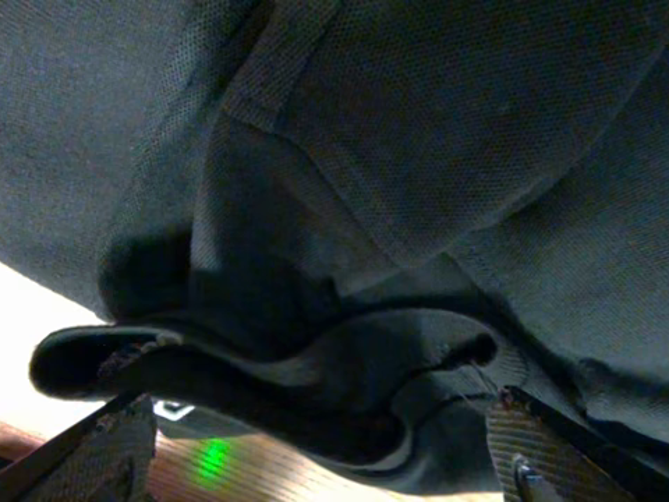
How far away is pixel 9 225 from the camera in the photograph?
11.0 cm

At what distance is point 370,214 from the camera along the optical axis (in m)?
0.103

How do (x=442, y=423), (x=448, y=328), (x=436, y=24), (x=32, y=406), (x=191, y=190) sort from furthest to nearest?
1. (x=32, y=406)
2. (x=442, y=423)
3. (x=448, y=328)
4. (x=191, y=190)
5. (x=436, y=24)

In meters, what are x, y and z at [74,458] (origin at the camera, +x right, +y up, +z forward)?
(-0.040, -0.032, 0.068)

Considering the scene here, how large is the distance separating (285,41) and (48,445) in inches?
3.27

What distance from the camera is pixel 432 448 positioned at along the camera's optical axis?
0.159m

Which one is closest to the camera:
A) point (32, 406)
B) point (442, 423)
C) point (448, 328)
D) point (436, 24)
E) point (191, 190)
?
point (436, 24)

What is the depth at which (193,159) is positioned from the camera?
0.348 ft

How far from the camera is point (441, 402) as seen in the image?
6.01 inches

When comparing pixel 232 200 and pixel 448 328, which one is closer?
pixel 232 200

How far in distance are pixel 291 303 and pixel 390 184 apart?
0.044 meters

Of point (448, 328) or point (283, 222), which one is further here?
point (448, 328)

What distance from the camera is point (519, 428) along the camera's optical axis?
0.287 feet

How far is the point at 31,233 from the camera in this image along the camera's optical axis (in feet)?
0.364

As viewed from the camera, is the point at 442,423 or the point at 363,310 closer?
the point at 363,310

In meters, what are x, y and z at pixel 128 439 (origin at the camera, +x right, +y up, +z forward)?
(-0.041, -0.037, 0.087)

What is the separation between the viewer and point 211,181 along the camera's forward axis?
0.104 meters

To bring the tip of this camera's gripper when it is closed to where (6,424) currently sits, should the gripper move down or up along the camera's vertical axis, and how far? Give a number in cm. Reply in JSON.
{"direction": "down", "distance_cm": 3.9}

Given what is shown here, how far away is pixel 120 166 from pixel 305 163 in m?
0.045

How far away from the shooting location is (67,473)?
6.6cm

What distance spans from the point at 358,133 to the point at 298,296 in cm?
4.8

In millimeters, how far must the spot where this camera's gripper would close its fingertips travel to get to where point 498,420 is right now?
39

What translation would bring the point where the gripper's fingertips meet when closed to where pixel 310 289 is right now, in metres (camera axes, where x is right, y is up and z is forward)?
(-0.003, 0.024, 0.027)

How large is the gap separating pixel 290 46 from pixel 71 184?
0.205 feet

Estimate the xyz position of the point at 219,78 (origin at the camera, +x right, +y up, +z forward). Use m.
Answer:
(-0.025, 0.037, 0.096)

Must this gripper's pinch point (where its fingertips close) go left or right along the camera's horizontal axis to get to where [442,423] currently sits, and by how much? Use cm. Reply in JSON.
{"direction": "right", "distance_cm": 4.1}
